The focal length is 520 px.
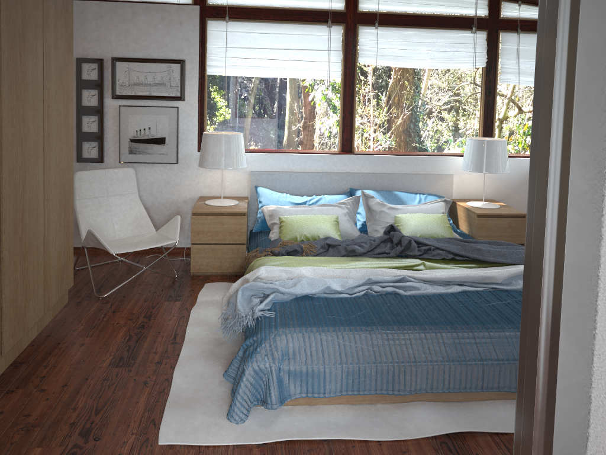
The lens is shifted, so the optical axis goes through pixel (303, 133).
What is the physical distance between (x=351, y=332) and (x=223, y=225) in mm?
1786

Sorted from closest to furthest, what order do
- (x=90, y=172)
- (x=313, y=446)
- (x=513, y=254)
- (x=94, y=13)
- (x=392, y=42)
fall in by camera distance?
(x=313, y=446)
(x=513, y=254)
(x=90, y=172)
(x=94, y=13)
(x=392, y=42)

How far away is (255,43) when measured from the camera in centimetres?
468

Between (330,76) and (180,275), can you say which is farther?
(330,76)

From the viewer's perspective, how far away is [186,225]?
4623mm

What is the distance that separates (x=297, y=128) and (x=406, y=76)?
3.72 feet

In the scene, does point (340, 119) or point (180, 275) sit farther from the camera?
point (340, 119)

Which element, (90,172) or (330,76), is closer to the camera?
(90,172)

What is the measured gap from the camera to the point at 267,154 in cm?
465

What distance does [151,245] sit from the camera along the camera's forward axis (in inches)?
146

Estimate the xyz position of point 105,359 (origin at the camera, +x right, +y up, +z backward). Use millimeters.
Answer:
(-1041, -1188, -2723)

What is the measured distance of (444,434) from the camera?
7.16 feet

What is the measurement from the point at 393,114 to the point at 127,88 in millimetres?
2418

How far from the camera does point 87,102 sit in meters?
4.44

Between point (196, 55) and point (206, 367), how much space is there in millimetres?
2707

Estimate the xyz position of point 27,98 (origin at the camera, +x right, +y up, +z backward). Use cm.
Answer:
(-132, 17, -247)

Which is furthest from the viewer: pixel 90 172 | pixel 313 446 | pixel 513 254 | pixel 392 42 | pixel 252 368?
pixel 392 42

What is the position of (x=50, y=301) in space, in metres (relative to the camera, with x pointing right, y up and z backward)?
(-1.37, -0.91, -2.80)

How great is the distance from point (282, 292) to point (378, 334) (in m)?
0.59

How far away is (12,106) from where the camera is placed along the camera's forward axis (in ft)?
7.58

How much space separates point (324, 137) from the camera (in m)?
4.82

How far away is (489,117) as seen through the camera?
4.95m

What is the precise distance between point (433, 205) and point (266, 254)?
1538 millimetres
